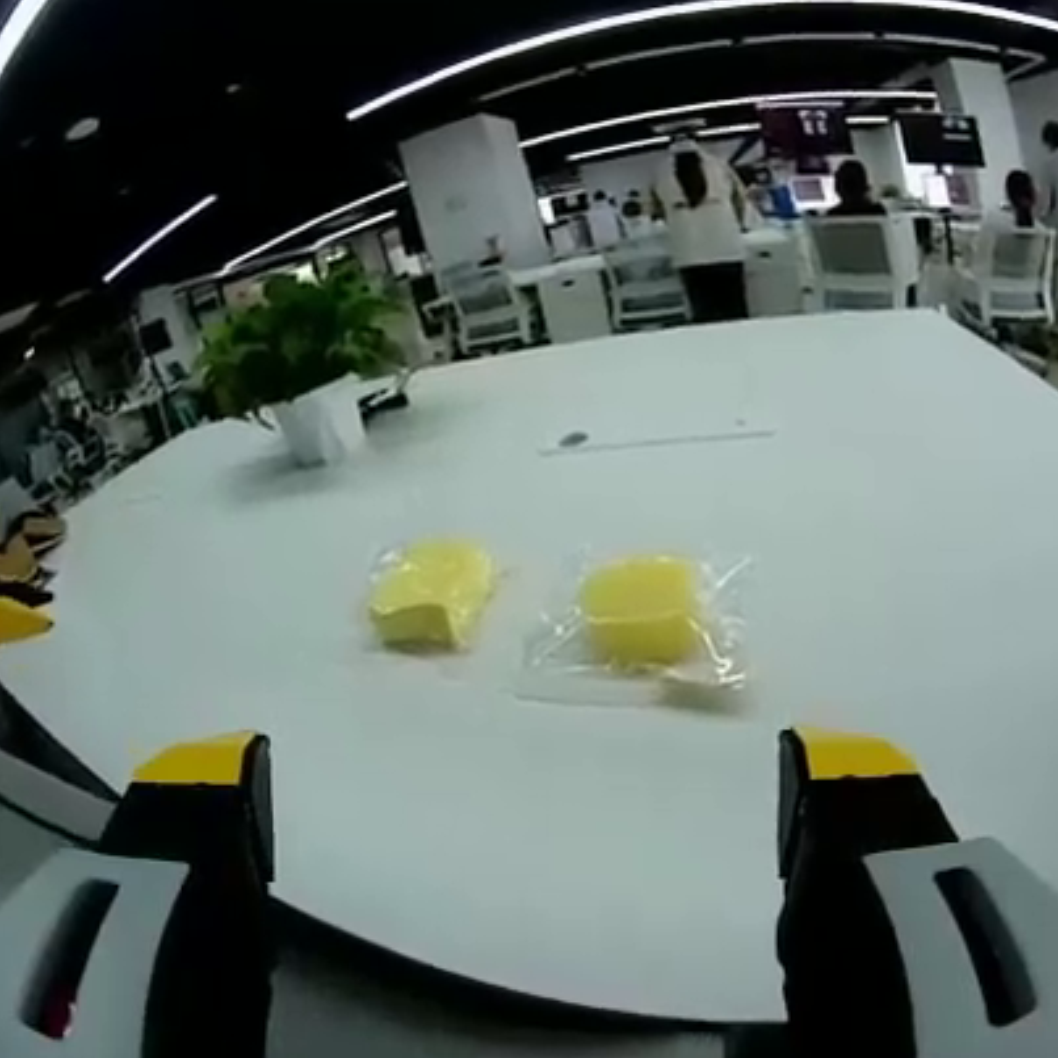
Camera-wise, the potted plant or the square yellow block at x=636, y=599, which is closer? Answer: square yellow block
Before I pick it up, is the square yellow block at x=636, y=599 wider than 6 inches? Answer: no
